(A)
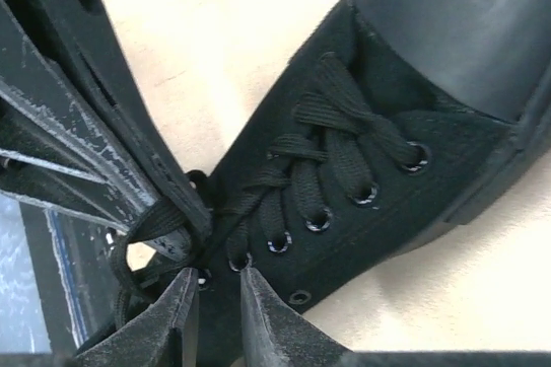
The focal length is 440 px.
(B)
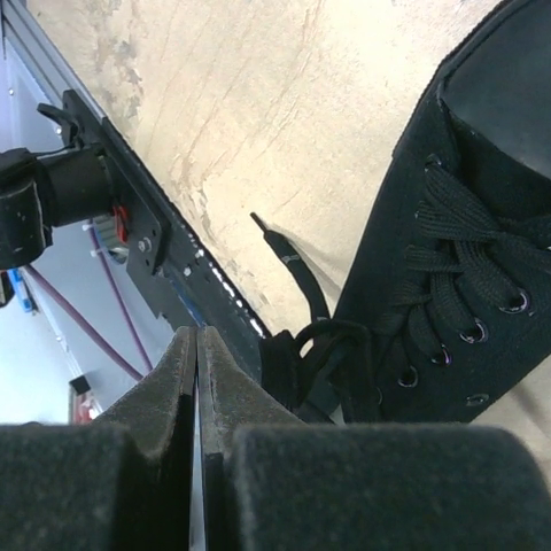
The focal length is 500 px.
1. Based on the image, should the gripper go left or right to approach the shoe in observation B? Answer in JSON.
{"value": "right"}
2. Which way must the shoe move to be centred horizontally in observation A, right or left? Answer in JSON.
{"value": "left"}
